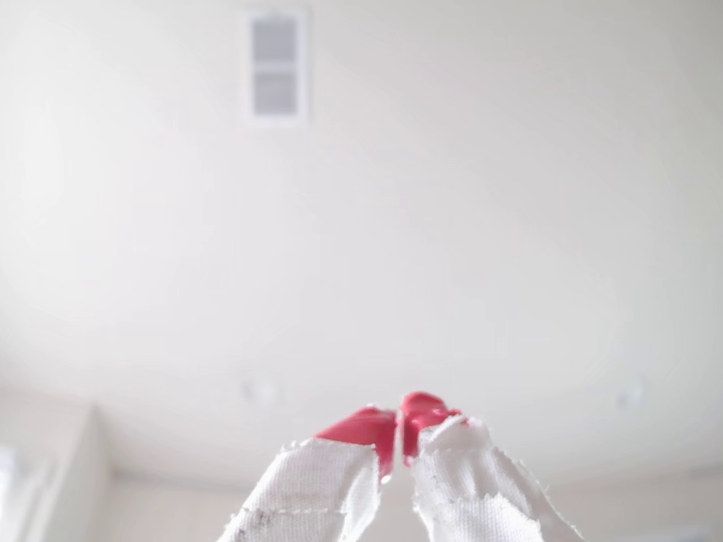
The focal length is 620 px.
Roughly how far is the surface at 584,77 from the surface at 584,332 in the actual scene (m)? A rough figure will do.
0.8 metres
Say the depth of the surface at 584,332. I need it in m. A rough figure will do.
1.7 metres
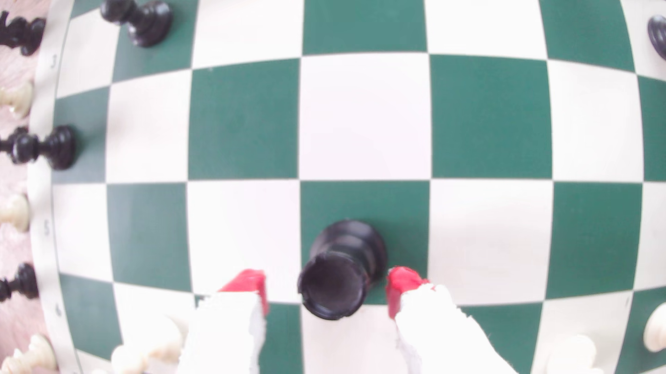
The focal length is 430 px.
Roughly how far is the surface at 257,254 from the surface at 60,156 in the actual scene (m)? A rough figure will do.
0.1 metres
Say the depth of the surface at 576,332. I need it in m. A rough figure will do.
0.1 metres
